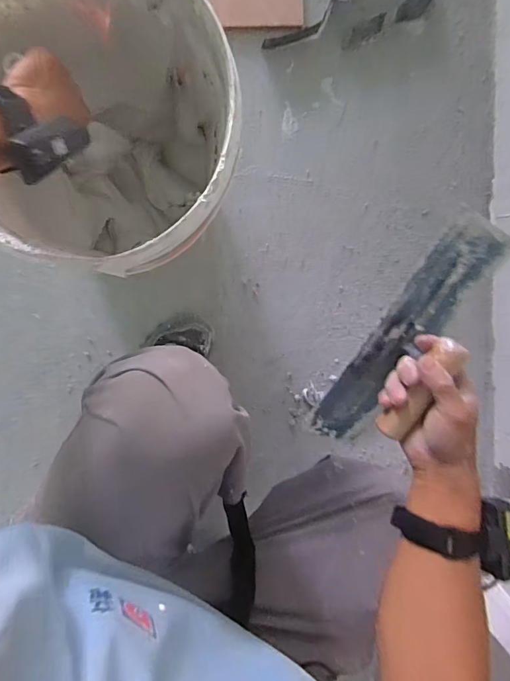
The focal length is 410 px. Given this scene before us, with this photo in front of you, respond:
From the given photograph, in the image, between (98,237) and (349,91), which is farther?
(349,91)

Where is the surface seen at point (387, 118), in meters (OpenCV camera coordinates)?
(0.236, -0.410, 0.760)

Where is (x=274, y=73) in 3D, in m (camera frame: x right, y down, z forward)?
(0.030, -0.475, 0.704)

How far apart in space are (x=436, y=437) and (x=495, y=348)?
491mm

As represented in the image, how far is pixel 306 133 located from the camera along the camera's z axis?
74.5 centimetres

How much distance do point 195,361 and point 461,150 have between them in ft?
2.355

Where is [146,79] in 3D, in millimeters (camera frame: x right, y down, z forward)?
(-146, -350, 510)

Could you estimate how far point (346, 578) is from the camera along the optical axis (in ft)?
1.775

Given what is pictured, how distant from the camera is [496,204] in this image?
31.42 inches

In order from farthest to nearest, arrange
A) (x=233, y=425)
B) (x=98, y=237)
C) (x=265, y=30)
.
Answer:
(x=265, y=30) → (x=98, y=237) → (x=233, y=425)

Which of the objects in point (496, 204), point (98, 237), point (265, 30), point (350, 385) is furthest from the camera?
point (496, 204)

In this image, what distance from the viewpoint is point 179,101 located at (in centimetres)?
54.1

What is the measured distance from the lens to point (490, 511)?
44.2 cm

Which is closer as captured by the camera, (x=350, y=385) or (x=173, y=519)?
(x=173, y=519)

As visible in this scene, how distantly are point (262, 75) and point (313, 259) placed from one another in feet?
1.112

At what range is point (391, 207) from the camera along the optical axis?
786 millimetres

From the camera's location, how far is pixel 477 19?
2.437ft

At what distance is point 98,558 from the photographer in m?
0.299

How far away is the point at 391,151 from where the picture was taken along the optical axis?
773 mm

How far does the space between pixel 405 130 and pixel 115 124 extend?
0.526 meters

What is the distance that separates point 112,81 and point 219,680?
62.7cm

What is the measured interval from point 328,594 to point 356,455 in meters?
0.349
